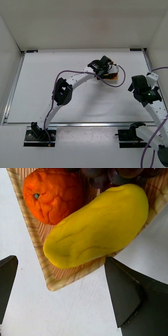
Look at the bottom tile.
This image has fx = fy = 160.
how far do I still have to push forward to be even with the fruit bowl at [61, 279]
0.6 cm
